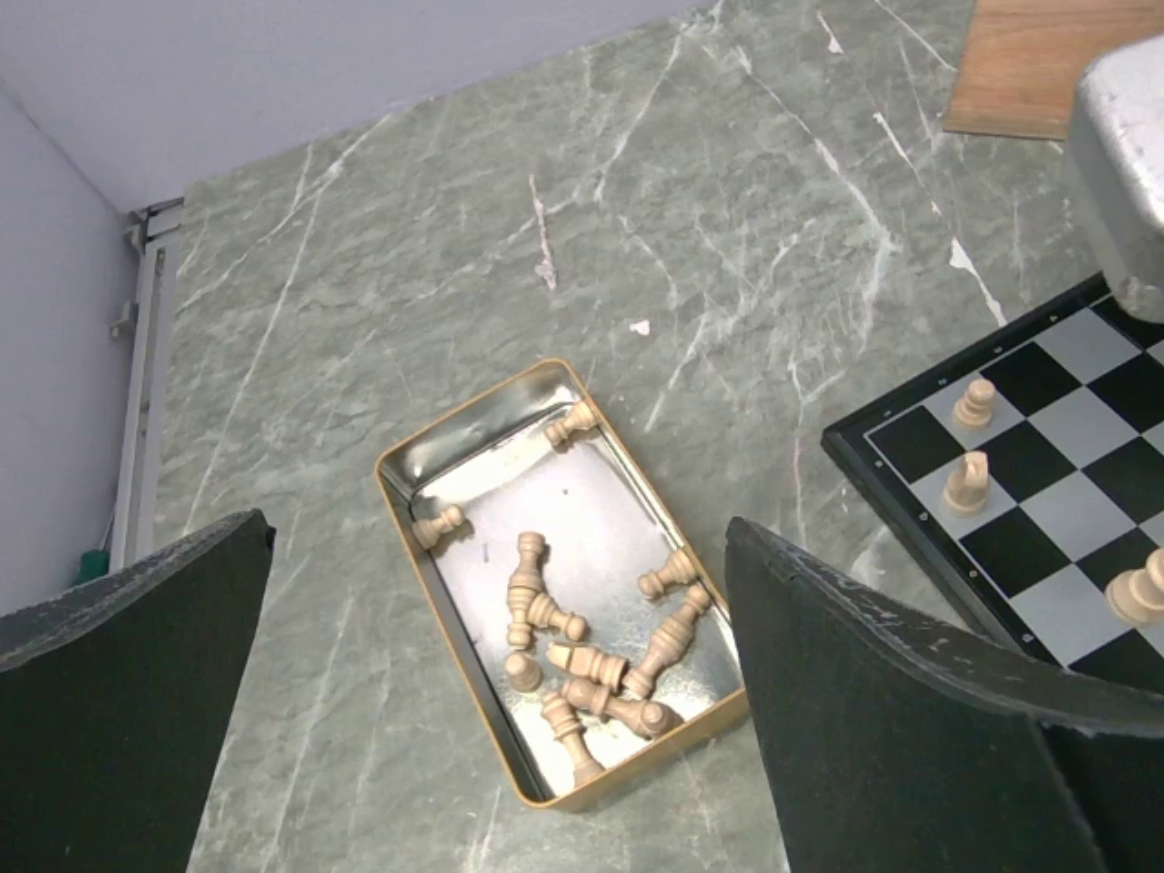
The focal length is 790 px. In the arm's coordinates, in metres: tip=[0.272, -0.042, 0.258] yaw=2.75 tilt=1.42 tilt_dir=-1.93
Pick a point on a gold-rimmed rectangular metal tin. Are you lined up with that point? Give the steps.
Gold-rimmed rectangular metal tin: pixel (570, 490)
Going straight down, the gripper lands at: (643, 740)
Gap right in the picture ≈ -0.033 m
Gap up in the picture ≈ 0.131 m
Picture right, in the arm's axes = (cos(yaw), sin(yaw)) = (cos(2.75), sin(2.75)) = (-0.924, 0.382)
Picture up, in the arm's axes = (-sin(yaw), cos(yaw)) = (-0.382, -0.924)
Move = gap right × picture right + gap up × picture up = -0.033 × (-0.924, 0.382) + 0.131 × (-0.382, -0.924) = (-0.020, -0.134) m
Target = tip + move = (0.272, -0.042) + (-0.020, -0.134) = (0.252, -0.176) m
Distance to move = √((-0.020)² + (-0.134)²) = 0.135 m
Lined up (within 0.02 m)? 0.135 ≥ 0.02, so no
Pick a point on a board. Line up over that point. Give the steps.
Board: pixel (1121, 390)
Going straight down, the gripper lands at: (643, 740)
Gap right in the picture ≈ 0.230 m
Gap up in the picture ≈ 0.142 m
Picture right, in the arm's axes = (cos(yaw), sin(yaw)) = (cos(2.75), sin(2.75)) = (-0.924, 0.382)
Picture up, in the arm's axes = (-sin(yaw), cos(yaw)) = (-0.382, -0.924)
Move = gap right × picture right + gap up × picture up = 0.230 × (-0.924, 0.382) + 0.142 × (-0.382, -0.924) = (-0.267, -0.043) m
Target = tip + move = (0.272, -0.042) + (-0.267, -0.043) = (0.005, -0.085) m
Distance to move = √((-0.267)² + (-0.043)²) = 0.270 m
Lined up before the move (within 0.02 m)? 0.270 ≥ 0.02, so no
